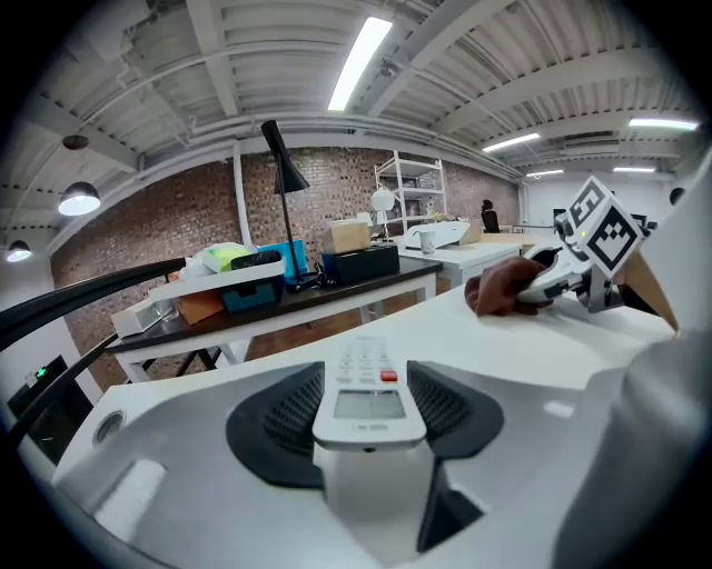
Q1. Tell me the distance from the viewpoint to the black lamp located at column 284, row 179.
A1. roughly 0.48 m

Q2. Tell me the distance from the viewpoint to the point at column 237, row 177.
A2. roughly 1.74 m

Q3. Tell me the distance from the viewpoint to the point at column 504, row 202.
A3. roughly 4.28 m

Q4. Tell me the distance from the viewpoint to the point at column 473, row 250.
A4. roughly 0.66 m

Q5. Tell me the distance from the viewpoint to the point at column 402, row 173.
A5. roughly 2.54 m

